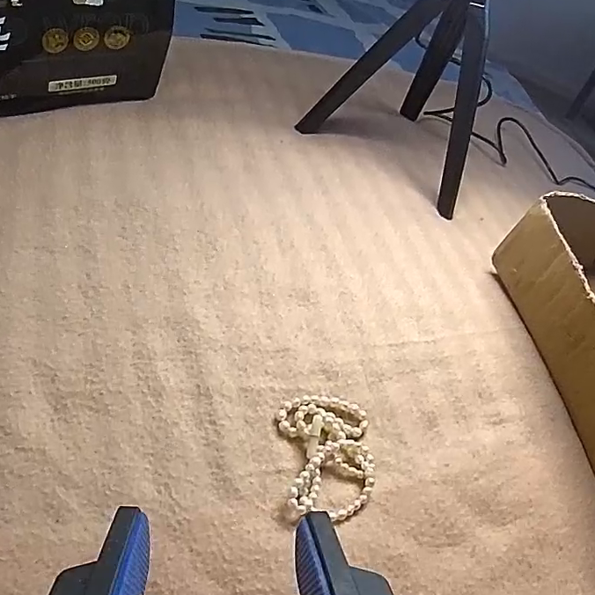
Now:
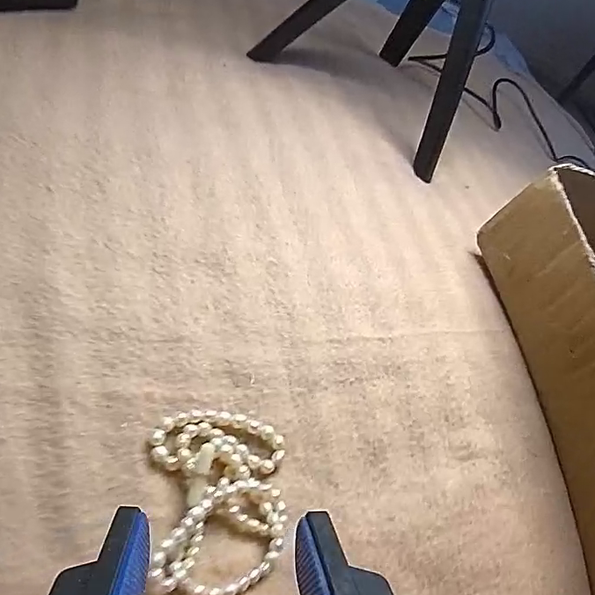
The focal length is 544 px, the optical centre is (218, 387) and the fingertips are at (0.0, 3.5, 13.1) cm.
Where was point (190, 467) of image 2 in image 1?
[306, 432]
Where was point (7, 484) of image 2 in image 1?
[182, 451]
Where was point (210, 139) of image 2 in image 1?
[283, 203]
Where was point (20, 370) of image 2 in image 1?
[180, 375]
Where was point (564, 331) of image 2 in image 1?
[561, 321]
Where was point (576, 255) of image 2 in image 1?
[563, 263]
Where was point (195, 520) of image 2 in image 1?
[315, 466]
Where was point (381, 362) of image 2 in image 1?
[427, 357]
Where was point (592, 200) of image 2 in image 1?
[580, 217]
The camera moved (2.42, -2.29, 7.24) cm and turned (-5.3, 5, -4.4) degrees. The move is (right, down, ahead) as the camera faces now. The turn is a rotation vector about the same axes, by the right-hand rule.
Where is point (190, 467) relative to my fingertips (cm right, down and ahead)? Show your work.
Match in image 1: (306, 432)
Lens distortion: small
With the camera's turn undone = (306, 432) rotated by (5.3, -5, 4.4) degrees = (256, 386)
Parallax in y = 386 - 467 = -81 px
Pixels from centre = 386 - 387 = -1 px
Depth = (focal length × move down - pixels from centre × move ahead) / parallax = (544 × (-2.29) - (-1) × 7.24) / (-81) = (-1245.76 - (-7.24)) / (-81) = -1238.52 / (-81) = 15.3 cm
Right of the camera = (x - centre x) × depth / focal length = (190 - 218) × 15.3 / 544 = -0.8 cm
Down from the camera = (y - centre y) × depth / focal length = (467 - 387) × 15.3 / 544 = 2.2 cm
Offset = (right, down, depth) - fingertips = (-0.8, 2.2, 15.3) - (0.0, 3.5, 13.1) = (-0.8, -1.3, 2.2) cm
Is that point where the fingertips would close? no
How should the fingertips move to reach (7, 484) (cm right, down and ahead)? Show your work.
Match in image 1: (182, 451)
Lens distortion: too large to triangulate
Estimated depth ≈ 13.9 cm
Right of the camera ≈ -5.8 cm
Down from the camera ≈ 2.7 cm
Offset = (right, down, depth) - fingertips = (-5.8, 2.7, 13.9) - (0.0, 3.5, 13.1) = (-5.8, -0.8, 0.8) cm
Is that point where the fingertips would close? no
